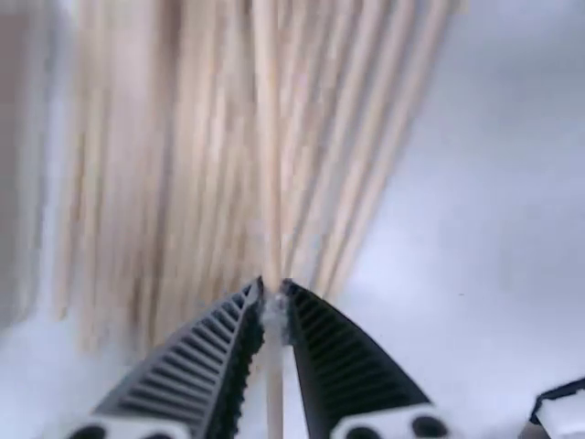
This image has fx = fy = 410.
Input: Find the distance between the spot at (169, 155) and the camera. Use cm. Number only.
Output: 14.2
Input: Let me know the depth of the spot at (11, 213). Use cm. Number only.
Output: 14.6
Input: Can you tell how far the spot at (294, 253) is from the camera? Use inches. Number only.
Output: 6.1
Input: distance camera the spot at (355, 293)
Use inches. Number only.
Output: 6.5
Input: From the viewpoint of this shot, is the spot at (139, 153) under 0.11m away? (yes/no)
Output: No
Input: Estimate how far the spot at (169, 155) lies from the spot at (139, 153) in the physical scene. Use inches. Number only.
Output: 0.4
